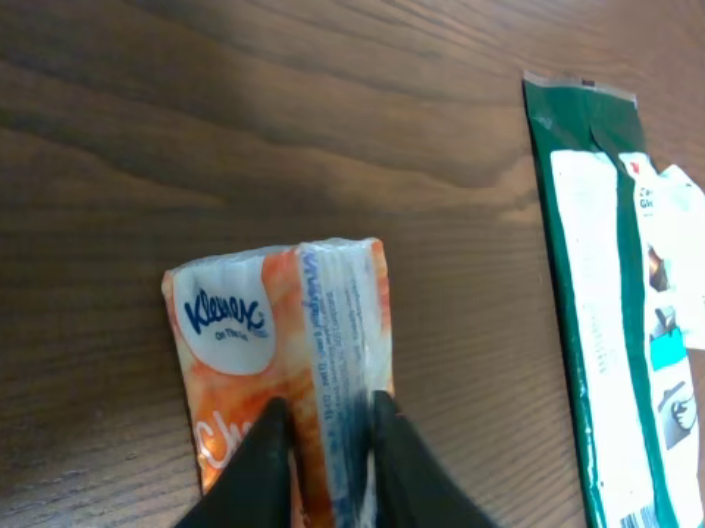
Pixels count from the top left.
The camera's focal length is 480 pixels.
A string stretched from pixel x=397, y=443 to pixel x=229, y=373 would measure 4.2 centimeters.
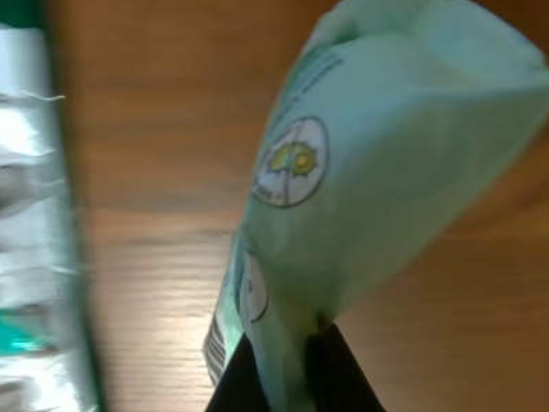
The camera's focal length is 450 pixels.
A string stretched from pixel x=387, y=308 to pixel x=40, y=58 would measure 16.9 centimeters.
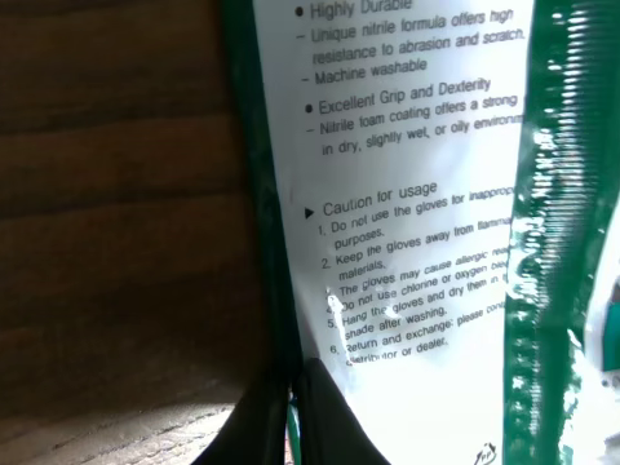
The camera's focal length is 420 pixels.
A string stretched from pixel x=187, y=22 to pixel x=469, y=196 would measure 6.4 centimeters.
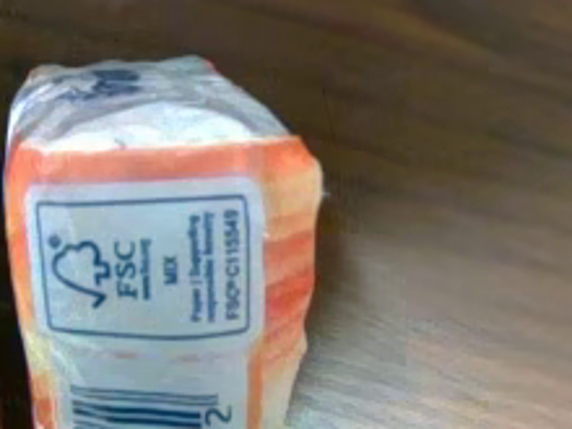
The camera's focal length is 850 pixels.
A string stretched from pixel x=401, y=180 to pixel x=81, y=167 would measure 6.3 centimeters.
